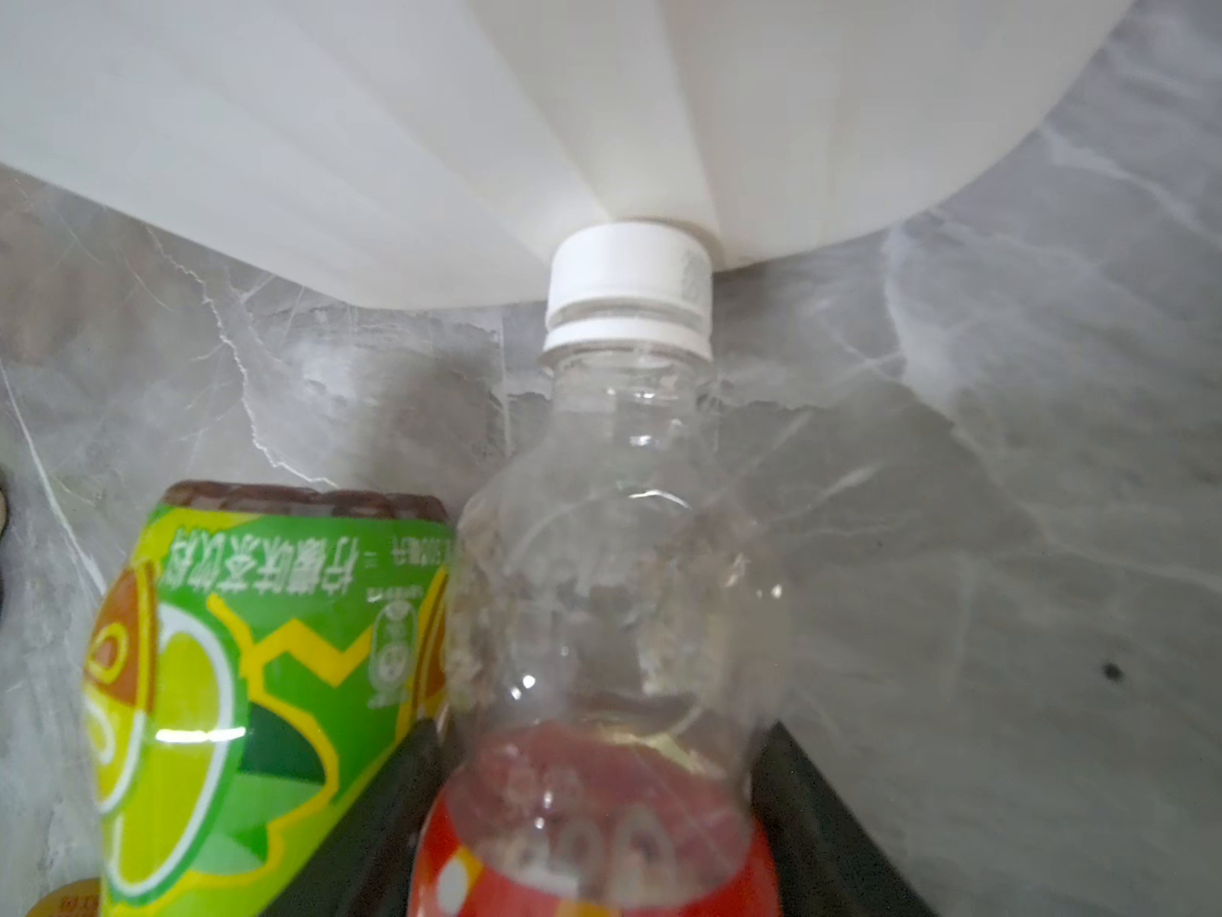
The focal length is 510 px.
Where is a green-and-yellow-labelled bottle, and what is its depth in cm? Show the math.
Location: (237, 674)
Opposite edges: (83, 707), (416, 722)
Size in the image = √((416 − 83)² + (722 − 707)²) = 333 px
Actual size ≈ 5.3 cm
Distance from the camera = focal length × actual size / size in the image = 510 × 5.3 / 333 = 8.1 cm
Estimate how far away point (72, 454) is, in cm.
21.4
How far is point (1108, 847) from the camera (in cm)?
8.7
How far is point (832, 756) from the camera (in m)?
0.10
